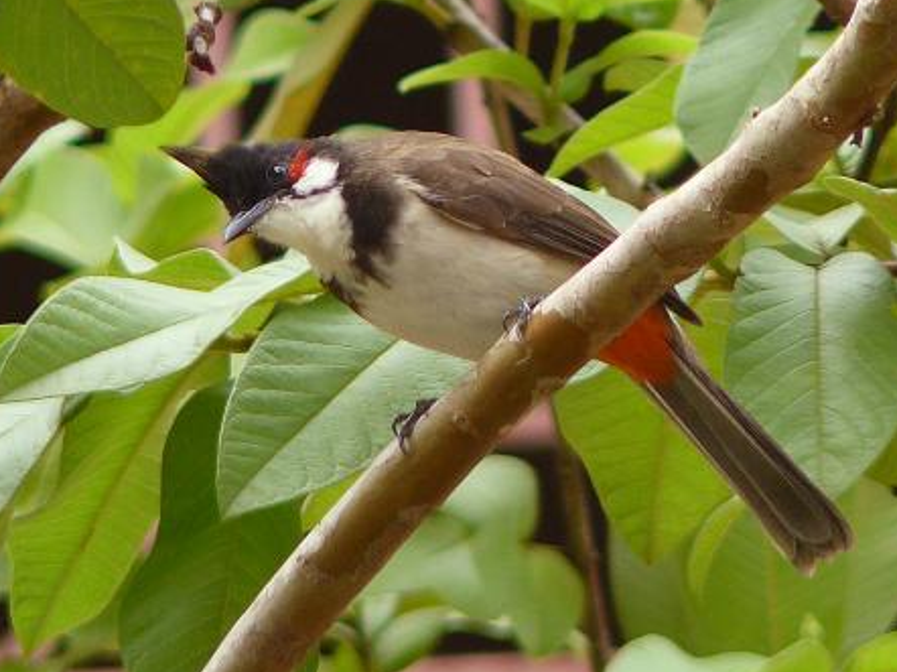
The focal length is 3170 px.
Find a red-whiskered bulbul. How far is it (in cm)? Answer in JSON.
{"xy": [484, 266], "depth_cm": 85.3}
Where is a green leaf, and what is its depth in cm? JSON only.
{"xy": [130, 331], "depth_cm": 72.4}
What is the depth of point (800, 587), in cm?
86.1
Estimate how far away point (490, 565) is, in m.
0.856
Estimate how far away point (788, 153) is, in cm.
62.8
